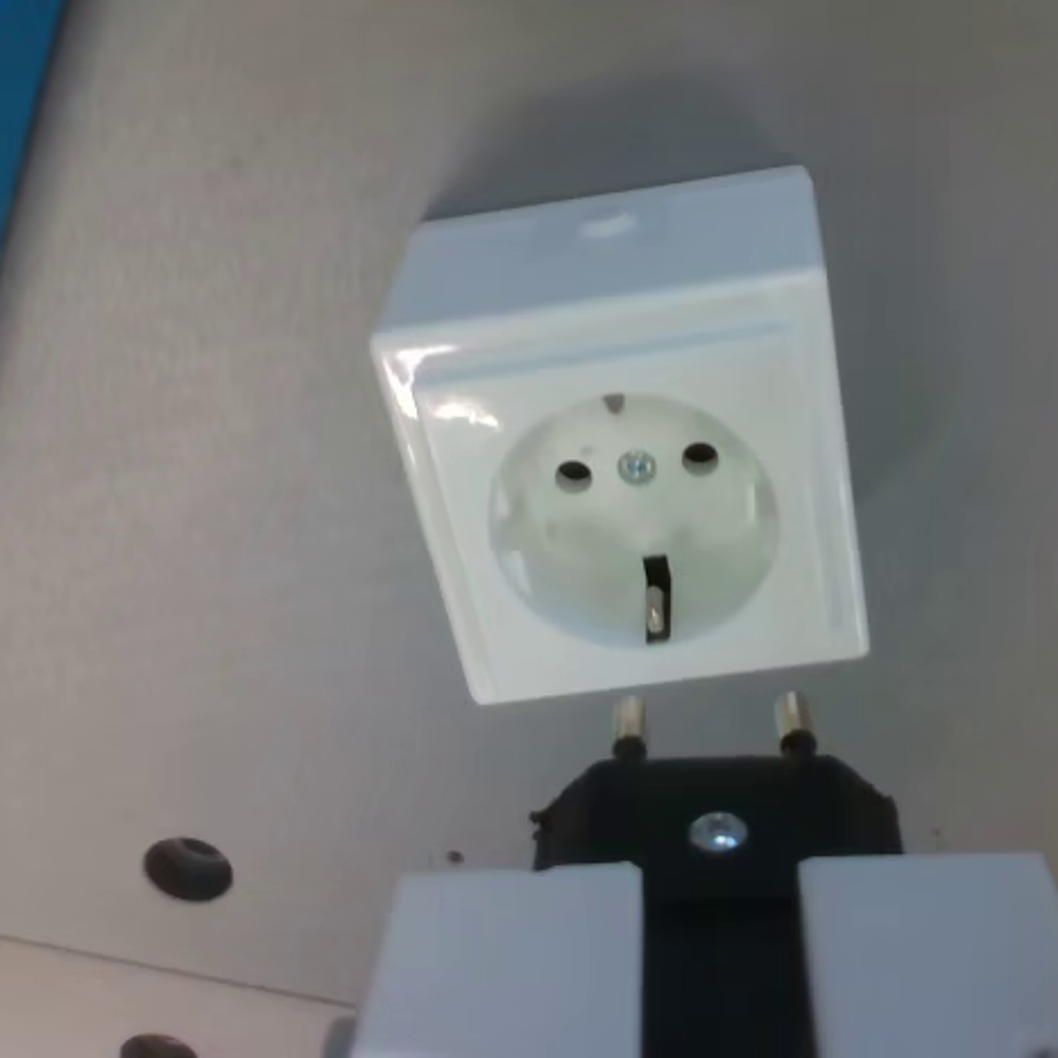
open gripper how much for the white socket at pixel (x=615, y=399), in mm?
Approximately 59 mm.

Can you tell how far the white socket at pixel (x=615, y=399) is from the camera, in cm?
18.3 cm or so.

